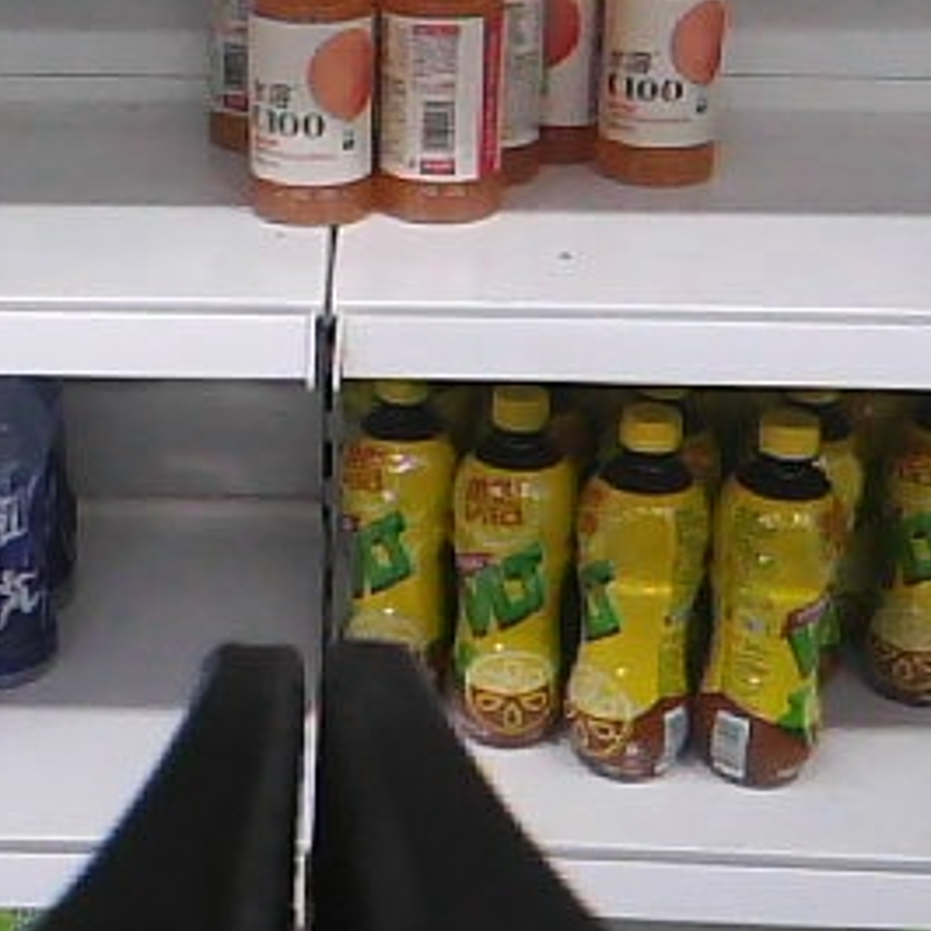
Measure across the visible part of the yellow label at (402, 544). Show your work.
Actual span ≈ 5.3 cm
Opposite edges: (352, 543), (447, 545)
Apparent span = √((447 − 352)² + (545 − 543)²) = 95 px
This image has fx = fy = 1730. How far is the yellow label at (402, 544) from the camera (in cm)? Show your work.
Distance = focal length × actual span / apparent span = 1730 × 5.3 / 95 = 96.5 cm
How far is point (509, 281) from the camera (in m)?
0.806
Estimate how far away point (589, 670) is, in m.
0.925
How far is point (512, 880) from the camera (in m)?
0.086
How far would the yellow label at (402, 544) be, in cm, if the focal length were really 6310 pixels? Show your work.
Distance = focal length × actual span / apparent span = 6310 × 5.3 / 95 = 352.0 cm
